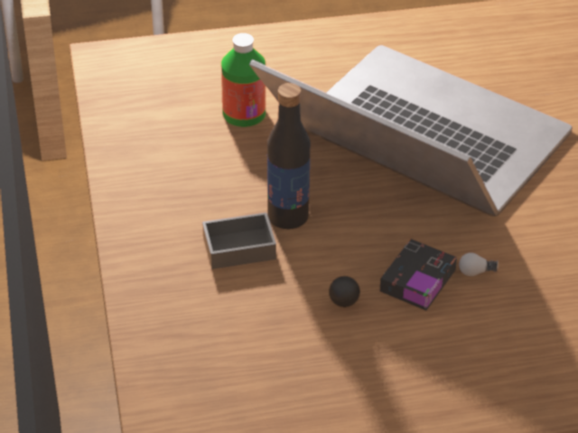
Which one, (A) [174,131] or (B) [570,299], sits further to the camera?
(A) [174,131]

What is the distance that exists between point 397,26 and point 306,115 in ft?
1.20

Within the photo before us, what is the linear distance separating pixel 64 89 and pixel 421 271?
1994mm

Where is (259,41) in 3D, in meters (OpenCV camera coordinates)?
(-0.048, -0.285, 2.552)

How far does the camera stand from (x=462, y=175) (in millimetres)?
2129

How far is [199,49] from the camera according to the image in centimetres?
253.7

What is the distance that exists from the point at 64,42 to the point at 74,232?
718 millimetres

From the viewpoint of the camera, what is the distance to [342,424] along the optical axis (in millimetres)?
1975

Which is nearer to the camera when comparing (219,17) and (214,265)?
(214,265)

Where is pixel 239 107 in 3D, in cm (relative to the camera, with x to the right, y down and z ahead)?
(-7.5, -16.5, 236.9)

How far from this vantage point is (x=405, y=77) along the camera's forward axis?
2.47 metres

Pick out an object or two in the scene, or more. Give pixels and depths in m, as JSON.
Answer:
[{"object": "ball", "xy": [344, 291], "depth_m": 2.092}, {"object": "bulb", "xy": [476, 264], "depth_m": 2.146}]

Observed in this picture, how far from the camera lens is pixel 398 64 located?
8.177ft

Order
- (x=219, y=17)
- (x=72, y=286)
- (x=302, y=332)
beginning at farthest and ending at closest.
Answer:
1. (x=219, y=17)
2. (x=72, y=286)
3. (x=302, y=332)

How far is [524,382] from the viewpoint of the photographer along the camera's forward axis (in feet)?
6.65

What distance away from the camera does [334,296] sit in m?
2.10

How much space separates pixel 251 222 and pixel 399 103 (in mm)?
356

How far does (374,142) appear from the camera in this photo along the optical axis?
2.23 metres
